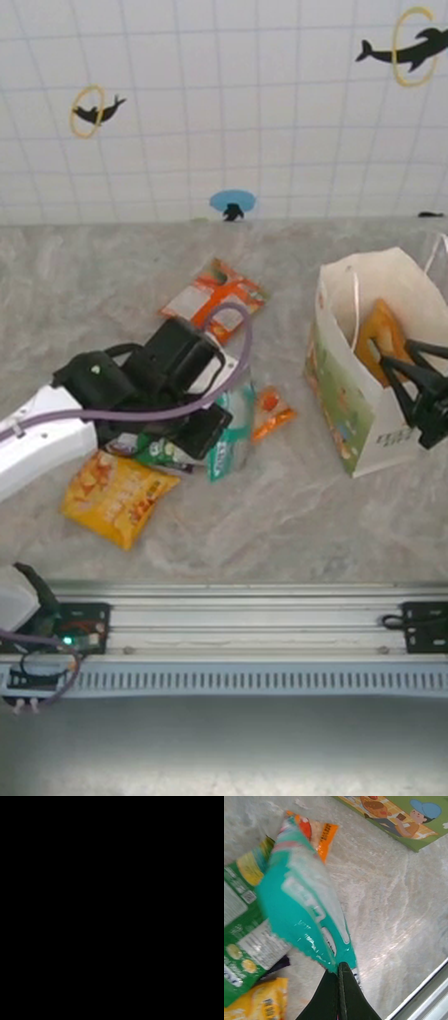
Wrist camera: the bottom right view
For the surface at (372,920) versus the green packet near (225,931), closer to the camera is the green packet near (225,931).
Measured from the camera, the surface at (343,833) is 271mm away.
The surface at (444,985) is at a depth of 280mm.
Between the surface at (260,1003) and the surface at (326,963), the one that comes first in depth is the surface at (326,963).
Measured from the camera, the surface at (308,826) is 242mm away.
